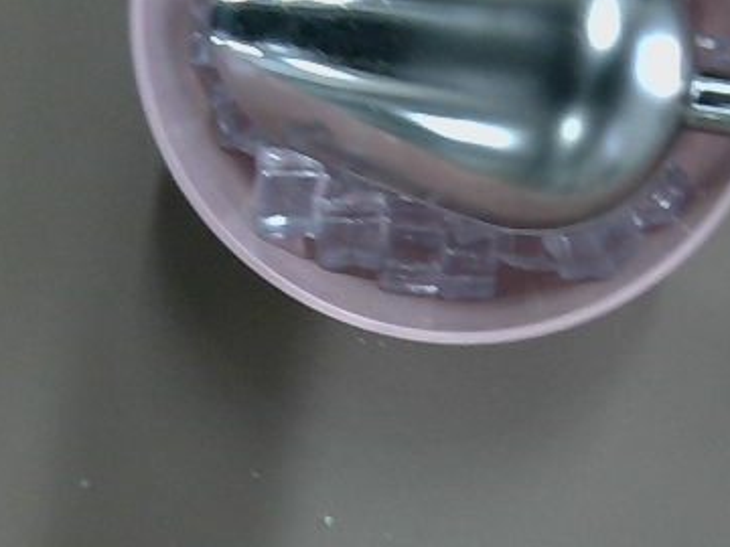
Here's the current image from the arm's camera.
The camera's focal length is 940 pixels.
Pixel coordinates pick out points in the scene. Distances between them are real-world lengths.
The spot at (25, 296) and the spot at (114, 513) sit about 9 cm from each other.
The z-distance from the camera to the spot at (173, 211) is 38 cm.
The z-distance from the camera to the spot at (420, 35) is 28 cm.
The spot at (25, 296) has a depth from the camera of 38 cm.
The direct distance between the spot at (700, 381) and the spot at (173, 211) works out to 22 cm.
